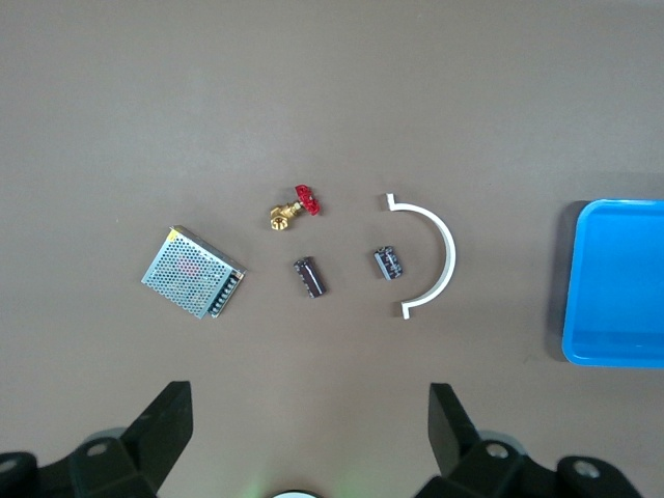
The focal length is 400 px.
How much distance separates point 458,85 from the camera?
1.985 ft

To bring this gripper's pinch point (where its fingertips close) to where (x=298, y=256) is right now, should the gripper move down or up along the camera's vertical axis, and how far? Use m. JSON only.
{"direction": "up", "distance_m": 0.057}

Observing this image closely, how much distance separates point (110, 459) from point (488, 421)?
707 millimetres

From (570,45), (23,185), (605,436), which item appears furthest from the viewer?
(605,436)

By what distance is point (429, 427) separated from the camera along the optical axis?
0.500ft

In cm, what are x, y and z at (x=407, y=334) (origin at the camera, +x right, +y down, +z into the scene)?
(11.9, 13.4, 66.4)

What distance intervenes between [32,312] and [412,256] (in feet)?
2.082

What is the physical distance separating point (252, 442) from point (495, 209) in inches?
22.28

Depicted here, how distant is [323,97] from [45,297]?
559 millimetres

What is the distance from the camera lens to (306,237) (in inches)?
25.25

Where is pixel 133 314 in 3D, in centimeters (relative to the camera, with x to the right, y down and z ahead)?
(-33.5, 10.2, 66.3)

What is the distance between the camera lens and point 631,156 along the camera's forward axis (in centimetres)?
61.7

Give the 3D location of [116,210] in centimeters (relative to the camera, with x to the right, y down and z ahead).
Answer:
(-34.9, -6.9, 63.8)

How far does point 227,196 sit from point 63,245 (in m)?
0.282

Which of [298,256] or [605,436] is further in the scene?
[605,436]

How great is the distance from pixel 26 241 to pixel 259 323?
1.313ft

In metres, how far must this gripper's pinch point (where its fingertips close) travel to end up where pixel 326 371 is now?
0.529

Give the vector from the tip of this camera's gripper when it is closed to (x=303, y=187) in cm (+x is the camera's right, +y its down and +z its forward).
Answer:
(-3.7, -16.0, 43.2)

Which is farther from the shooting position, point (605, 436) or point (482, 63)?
point (605, 436)

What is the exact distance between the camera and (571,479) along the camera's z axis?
9.2 centimetres

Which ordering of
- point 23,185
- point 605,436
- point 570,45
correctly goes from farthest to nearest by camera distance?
point 605,436, point 23,185, point 570,45

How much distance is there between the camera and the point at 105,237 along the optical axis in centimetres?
64.4

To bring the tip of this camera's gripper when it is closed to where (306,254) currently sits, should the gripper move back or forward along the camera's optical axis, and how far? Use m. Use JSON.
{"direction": "forward", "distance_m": 0.482}

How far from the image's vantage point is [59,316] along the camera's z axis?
665 mm

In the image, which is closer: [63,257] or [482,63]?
[482,63]

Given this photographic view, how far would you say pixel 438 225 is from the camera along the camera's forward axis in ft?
2.018

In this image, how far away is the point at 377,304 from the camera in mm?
657
